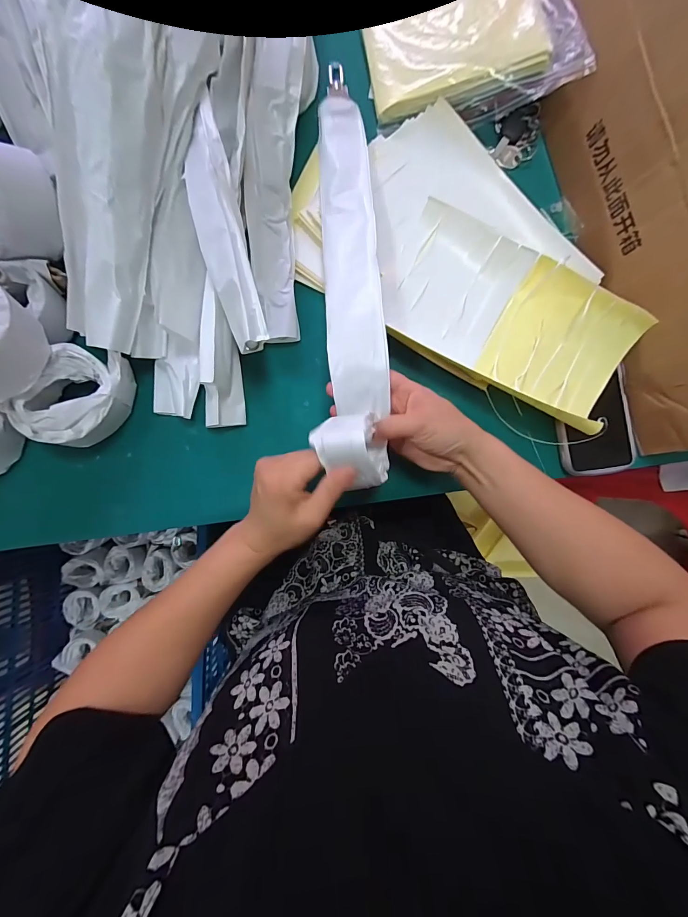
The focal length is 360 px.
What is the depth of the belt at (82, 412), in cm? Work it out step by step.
Edge pixels: (0, 409), (132, 408)
Real size ≈ 13.1 cm
Size in the image = √((132 - 0)² + (409 - 408)²) = 132 px
Distance = focal length · real size / size in the image = 360 · 13.1 / 132 = 35.7 cm
